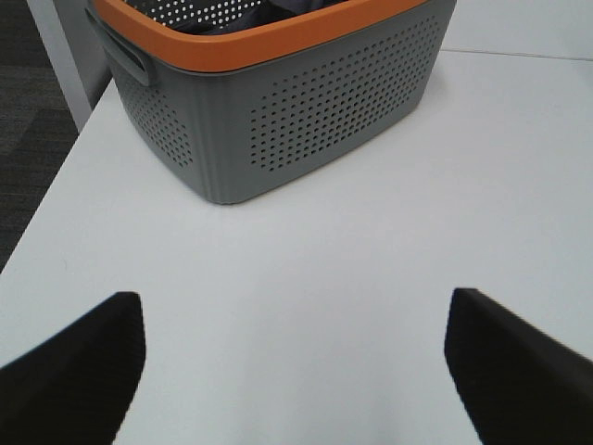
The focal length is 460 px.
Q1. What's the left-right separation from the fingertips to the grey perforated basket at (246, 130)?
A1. 0.038 meters to the left

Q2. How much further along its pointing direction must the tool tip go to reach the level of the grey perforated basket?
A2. 0.292 meters

